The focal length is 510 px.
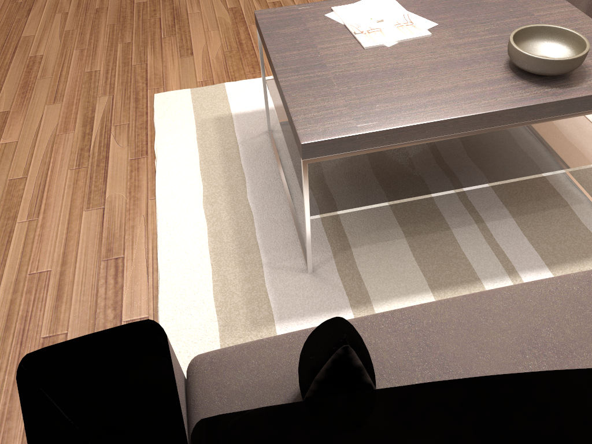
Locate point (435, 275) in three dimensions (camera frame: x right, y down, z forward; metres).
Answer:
(0.47, 0.18, 1.72)

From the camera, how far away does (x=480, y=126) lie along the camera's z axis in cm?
144

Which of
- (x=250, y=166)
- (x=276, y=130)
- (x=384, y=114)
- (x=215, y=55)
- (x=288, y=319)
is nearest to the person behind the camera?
(x=384, y=114)

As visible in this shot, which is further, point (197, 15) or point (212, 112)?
point (197, 15)

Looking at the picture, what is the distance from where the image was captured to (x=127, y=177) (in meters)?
2.17

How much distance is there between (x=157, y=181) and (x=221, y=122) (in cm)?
47

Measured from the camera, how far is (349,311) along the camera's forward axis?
1.64 m

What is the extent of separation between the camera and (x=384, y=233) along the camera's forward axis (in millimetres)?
1858

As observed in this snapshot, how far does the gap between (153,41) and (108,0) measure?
0.77 m

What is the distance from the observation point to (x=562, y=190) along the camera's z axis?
197cm

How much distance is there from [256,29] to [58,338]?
132cm

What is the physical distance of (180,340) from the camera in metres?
1.60

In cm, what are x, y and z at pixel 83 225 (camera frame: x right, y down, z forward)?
(-82, 1, 198)

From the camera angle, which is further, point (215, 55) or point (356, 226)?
point (215, 55)

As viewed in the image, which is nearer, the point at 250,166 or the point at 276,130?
the point at 250,166

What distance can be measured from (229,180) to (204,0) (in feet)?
6.09

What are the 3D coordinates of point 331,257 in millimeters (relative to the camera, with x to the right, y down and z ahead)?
(125, 125, 1798)

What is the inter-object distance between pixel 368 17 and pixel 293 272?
3.12ft

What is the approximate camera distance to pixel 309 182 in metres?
1.68

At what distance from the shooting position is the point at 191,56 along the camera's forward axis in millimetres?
2881

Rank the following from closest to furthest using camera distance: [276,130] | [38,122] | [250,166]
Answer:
[250,166] → [276,130] → [38,122]

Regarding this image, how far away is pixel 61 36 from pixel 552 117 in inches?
113

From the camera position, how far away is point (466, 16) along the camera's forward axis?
182cm
